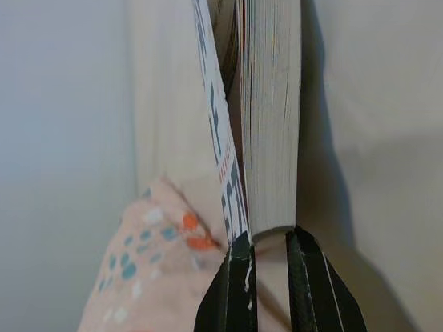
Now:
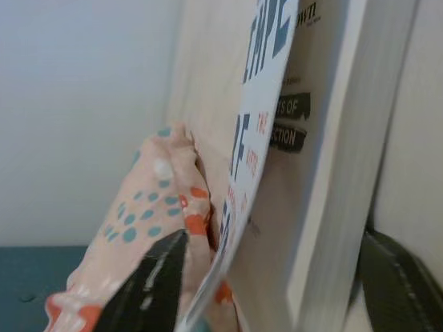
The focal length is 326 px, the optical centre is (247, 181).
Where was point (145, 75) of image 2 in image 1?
[112, 160]
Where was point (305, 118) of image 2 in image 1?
moved
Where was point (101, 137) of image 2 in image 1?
[77, 231]
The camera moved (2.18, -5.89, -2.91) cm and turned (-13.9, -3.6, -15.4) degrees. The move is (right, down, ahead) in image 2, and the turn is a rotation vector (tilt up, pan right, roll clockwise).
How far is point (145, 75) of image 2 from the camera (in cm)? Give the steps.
In image 1: (112, 160)
Lens distortion: small
Without the rotation = (112, 160) rotated by (13.9, 3.6, 15.4) degrees = (150, 46)
Parallax in y = 46 − 75 = -29 px
Pixels from centre = 46 − 181 = -135 px
Depth = (focal length × move down − pixels from centre × move ahead) / parallax = (326 × (-5.89) − (-135) × (-2.91)) / (-29) = (-1920.14 − 392.85) / (-29) = -2312.99 / (-29) = 79.8 cm
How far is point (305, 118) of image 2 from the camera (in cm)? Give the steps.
In image 1: it moved, so can't triangulate
Estimated depth ≈ 11.3 cm
